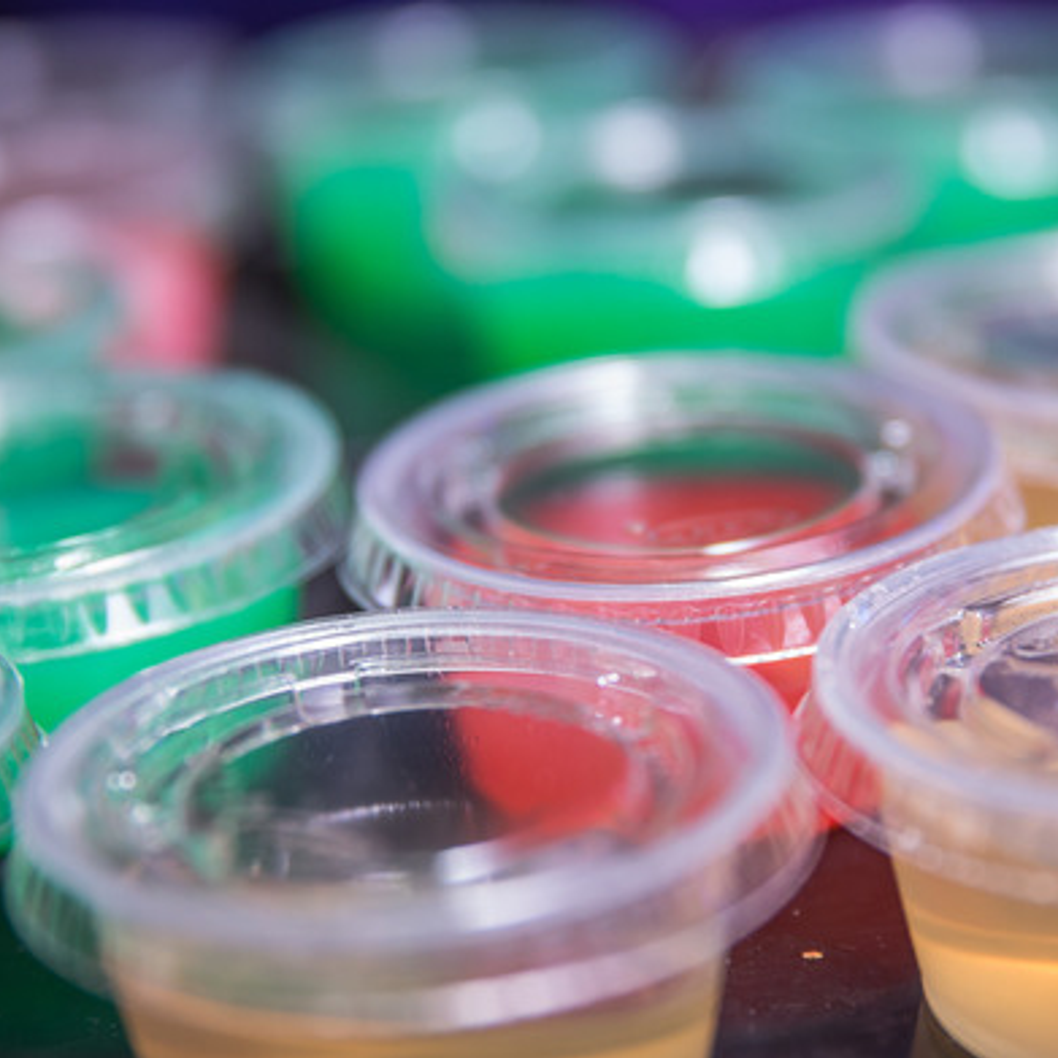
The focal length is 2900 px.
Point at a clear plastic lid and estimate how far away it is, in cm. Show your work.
Position in the image: (415, 818)
Edges: (14, 851), (805, 796)
Size in pixels = sqrt((805 - 14)**2 + (851 - 796)**2) = 793 px
Actual size ~ 6.8 cm
Depth = focal length * actual size / size in pixels = 2900 * 6.8 / 793 = 24.9 cm
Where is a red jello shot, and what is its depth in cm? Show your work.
Position in the image: (677, 499)
Edges: (358, 510), (1013, 488)
Size in pixels = sqrt((1013 - 358)**2 + (510 - 488)**2) = 655 px
Actual size ~ 7.0 cm
Depth = focal length * actual size / size in pixels = 2900 * 7.0 / 655 = 31.0 cm
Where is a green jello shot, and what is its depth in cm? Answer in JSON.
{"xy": [50, 515], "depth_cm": 32.5}
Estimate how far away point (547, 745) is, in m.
0.26
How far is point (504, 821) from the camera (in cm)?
24.8
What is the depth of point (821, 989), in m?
0.27
